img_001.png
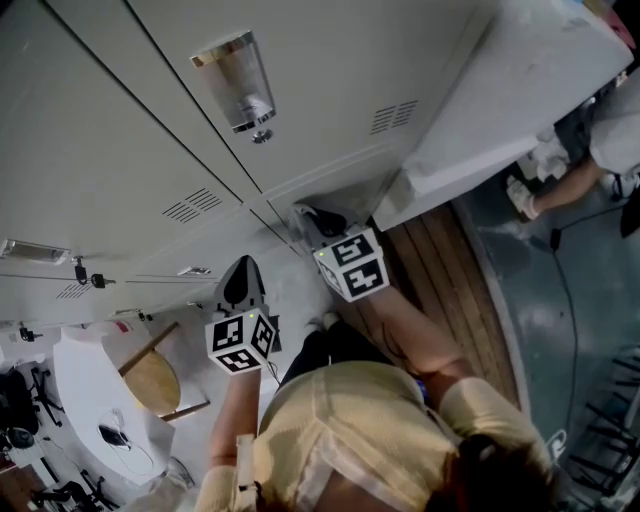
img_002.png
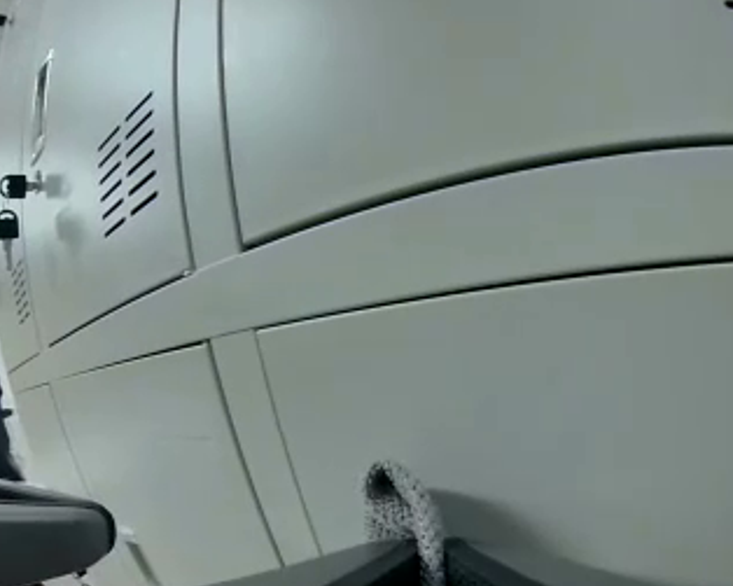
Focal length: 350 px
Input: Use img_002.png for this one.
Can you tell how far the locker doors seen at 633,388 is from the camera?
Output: About 7.5 centimetres
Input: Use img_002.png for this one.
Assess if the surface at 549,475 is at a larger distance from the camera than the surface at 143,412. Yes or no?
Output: No
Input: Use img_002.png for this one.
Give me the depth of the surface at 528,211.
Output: About 8.8 centimetres
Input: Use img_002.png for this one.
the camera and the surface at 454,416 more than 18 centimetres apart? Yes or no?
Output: No
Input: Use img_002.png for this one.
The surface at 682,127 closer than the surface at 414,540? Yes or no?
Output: Yes
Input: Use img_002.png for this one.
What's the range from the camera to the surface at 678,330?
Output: About 6.9 centimetres
